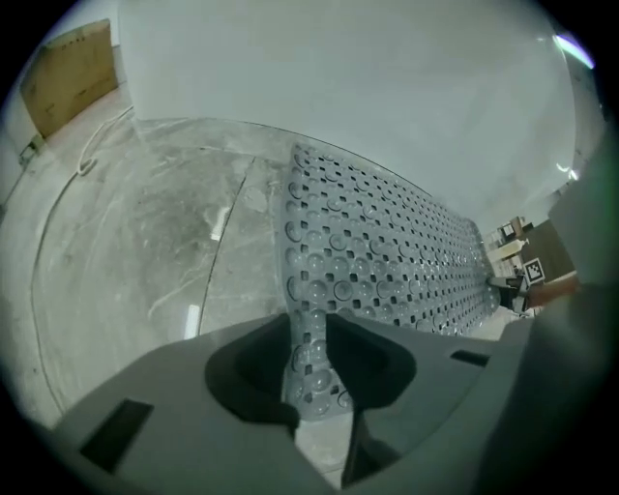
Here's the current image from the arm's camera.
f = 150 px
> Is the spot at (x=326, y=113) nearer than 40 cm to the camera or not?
Yep.
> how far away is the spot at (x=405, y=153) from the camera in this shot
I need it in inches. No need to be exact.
10 in.
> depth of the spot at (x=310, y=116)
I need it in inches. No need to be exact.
9 in.
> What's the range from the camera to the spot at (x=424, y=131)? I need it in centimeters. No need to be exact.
20 cm.
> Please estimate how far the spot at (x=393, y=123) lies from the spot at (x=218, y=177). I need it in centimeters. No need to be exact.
32 cm.
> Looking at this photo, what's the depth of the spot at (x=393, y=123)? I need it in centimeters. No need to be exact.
21 cm.
